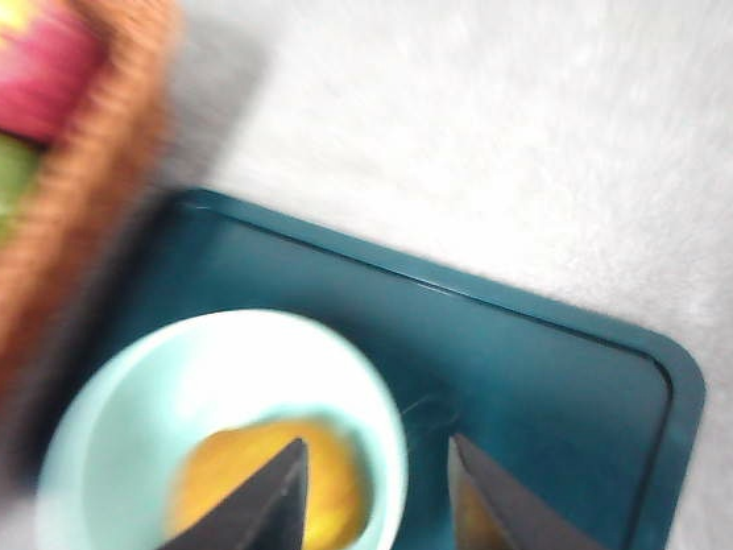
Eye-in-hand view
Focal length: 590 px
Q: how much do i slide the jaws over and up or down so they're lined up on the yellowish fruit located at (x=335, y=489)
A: 1.5 cm to the left, 6.5 cm down
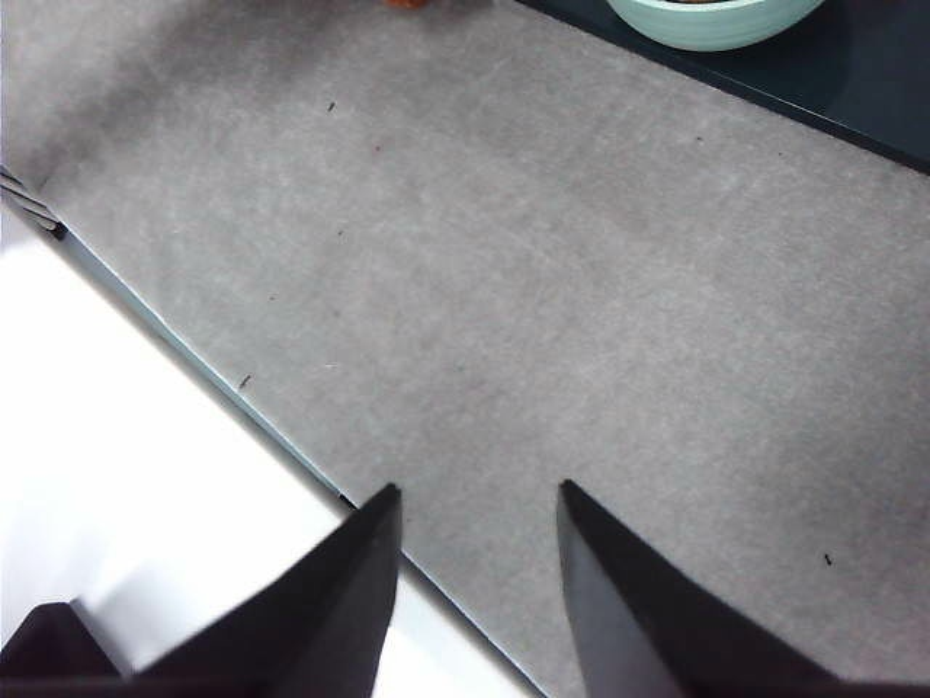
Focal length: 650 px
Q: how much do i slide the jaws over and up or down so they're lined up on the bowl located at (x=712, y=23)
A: 8.8 cm to the right, 9.6 cm up
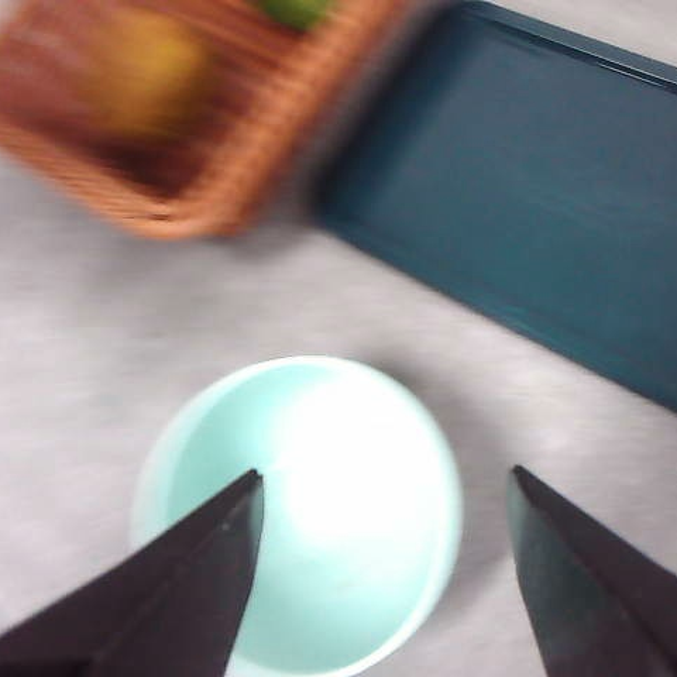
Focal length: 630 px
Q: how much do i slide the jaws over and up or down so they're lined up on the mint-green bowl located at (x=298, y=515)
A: 3.9 cm to the left, 10.9 cm down
